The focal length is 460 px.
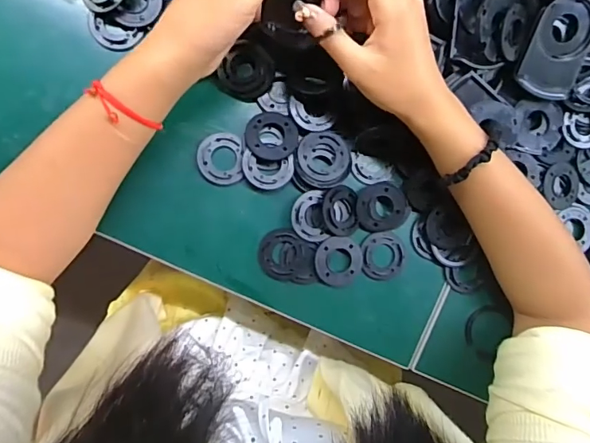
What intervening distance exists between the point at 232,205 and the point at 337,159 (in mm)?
100

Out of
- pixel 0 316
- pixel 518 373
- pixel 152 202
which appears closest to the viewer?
pixel 0 316

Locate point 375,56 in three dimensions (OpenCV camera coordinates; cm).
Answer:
(5.6, -11.5, 31.8)

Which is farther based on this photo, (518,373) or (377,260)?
(377,260)

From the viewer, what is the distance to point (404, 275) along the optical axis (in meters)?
0.420

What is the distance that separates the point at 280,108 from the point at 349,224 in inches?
4.68

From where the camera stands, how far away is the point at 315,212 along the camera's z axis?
406mm

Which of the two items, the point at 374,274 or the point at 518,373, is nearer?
the point at 518,373

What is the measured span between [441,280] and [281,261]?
0.152m

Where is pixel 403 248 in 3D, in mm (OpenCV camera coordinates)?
(100, 25, 417)

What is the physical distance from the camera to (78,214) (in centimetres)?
36.8

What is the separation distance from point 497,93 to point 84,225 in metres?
0.365

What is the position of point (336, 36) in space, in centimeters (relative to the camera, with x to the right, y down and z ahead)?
(2.9, -12.9, 31.9)

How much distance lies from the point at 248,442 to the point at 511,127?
33.4 centimetres

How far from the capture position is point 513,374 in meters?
0.352

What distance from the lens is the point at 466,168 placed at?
34.5 cm

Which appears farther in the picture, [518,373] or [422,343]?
[422,343]

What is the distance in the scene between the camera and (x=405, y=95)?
12.85 inches

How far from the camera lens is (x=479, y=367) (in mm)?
423

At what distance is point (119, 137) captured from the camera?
34.1 centimetres

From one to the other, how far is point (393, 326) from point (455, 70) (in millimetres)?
237

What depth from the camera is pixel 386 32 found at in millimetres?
311

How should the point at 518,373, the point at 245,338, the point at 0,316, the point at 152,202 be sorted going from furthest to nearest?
the point at 245,338
the point at 152,202
the point at 518,373
the point at 0,316
